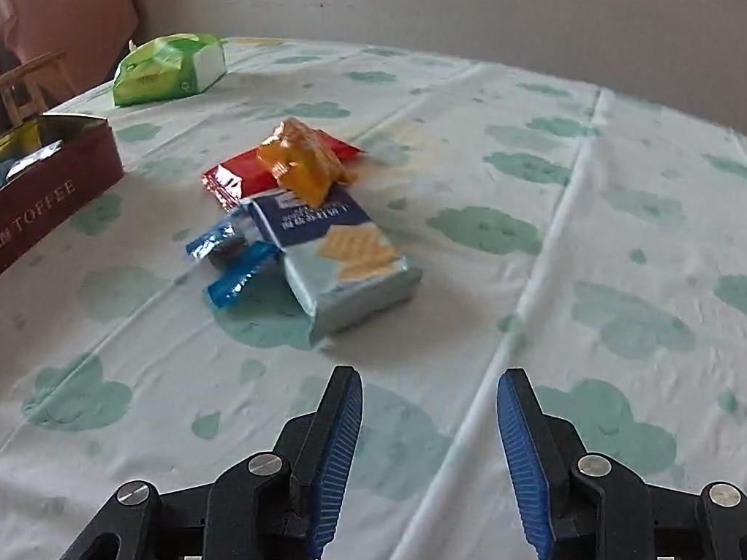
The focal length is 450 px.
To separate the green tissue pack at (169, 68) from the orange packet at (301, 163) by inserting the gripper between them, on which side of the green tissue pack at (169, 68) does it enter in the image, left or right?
right
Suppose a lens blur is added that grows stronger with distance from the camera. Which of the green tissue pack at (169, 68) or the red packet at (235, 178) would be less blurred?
the red packet
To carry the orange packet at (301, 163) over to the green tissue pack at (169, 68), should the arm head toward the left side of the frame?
yes
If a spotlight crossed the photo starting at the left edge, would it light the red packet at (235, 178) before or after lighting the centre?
before
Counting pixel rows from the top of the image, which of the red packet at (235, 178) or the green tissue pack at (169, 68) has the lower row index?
the green tissue pack
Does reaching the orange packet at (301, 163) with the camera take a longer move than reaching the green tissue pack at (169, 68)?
no
